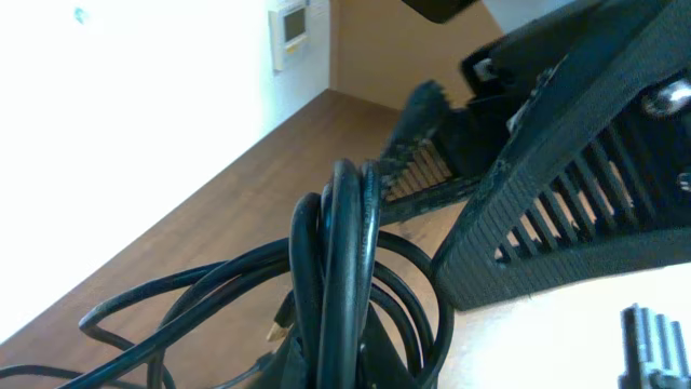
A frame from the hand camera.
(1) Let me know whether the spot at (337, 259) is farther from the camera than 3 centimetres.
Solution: Yes.
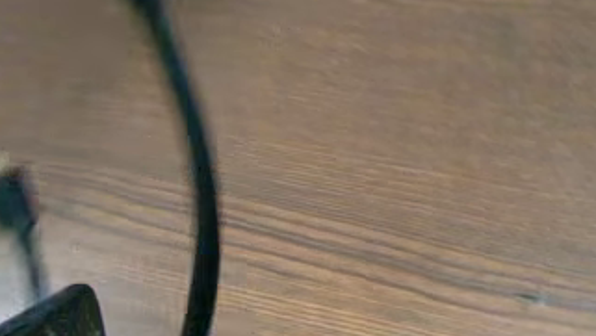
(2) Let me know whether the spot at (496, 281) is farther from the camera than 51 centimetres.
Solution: No.
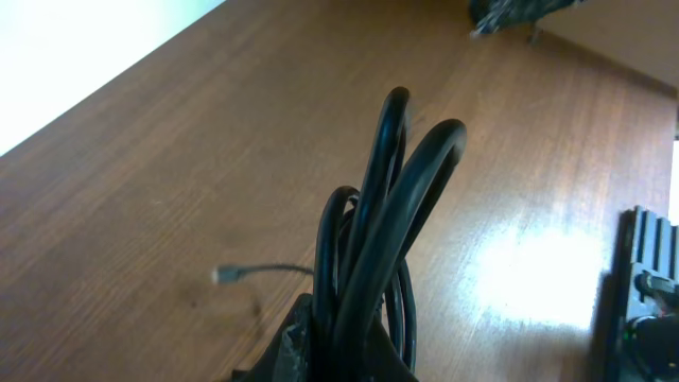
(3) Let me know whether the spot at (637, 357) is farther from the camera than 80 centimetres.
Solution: No.
